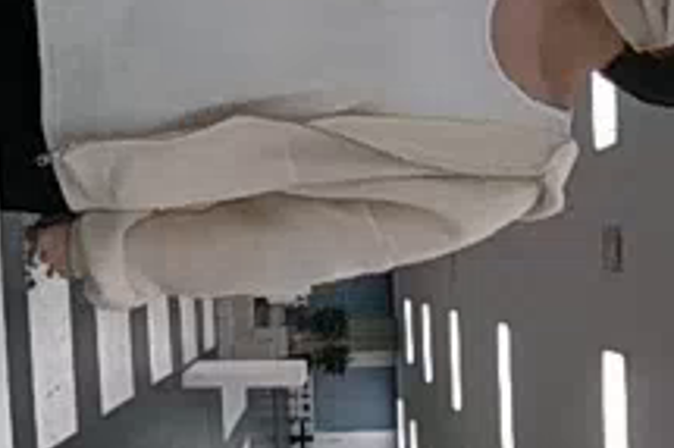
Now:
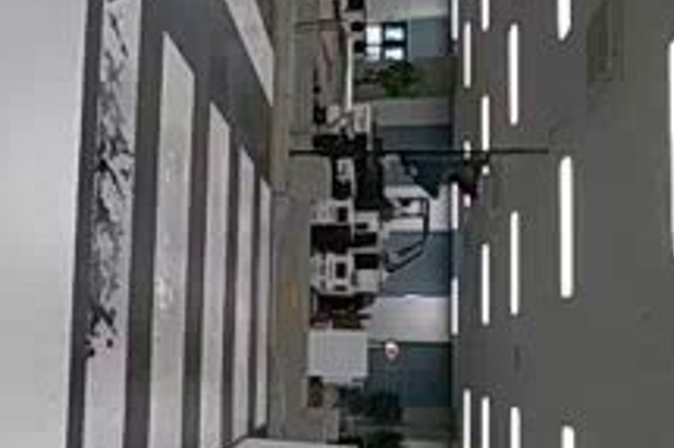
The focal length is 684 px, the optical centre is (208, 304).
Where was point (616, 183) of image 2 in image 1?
hidden
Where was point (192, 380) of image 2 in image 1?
[138, 308]
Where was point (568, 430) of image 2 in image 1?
[503, 327]
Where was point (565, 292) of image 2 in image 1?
hidden
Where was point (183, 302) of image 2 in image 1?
hidden
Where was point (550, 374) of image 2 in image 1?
[484, 276]
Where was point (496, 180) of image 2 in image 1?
hidden
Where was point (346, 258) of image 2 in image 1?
hidden
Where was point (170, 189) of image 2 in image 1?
hidden
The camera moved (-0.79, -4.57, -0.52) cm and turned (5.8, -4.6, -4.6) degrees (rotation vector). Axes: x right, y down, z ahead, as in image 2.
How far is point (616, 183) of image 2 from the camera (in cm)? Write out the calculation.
In image 1: hidden, so can't triangulate
Depth: about 487.0 cm
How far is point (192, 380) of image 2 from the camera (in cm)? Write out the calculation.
In image 1: (138, 308)
Lens distortion: small
Without the rotation = (138, 308) rotated by (-5.8, 4.6, 4.6) degrees = (190, 374)
Parallax in y = 374 - 380 = -6 px, too small to triangulate
Depth: about 395.6 cm
